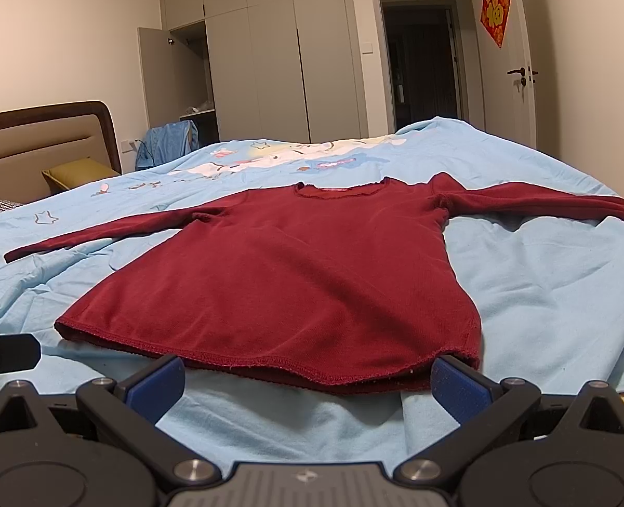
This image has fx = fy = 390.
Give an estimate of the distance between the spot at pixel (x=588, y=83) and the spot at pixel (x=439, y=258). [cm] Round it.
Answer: About 225 centimeters, straight-line.
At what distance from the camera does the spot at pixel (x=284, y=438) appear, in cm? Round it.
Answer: Looks like 23 centimeters.
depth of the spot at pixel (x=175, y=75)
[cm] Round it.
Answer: It's about 328 centimeters away.
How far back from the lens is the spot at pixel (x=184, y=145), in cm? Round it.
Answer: About 286 centimeters.
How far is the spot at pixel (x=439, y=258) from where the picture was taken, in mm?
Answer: Depth: 369 millimeters.
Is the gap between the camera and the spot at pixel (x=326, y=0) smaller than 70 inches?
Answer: no
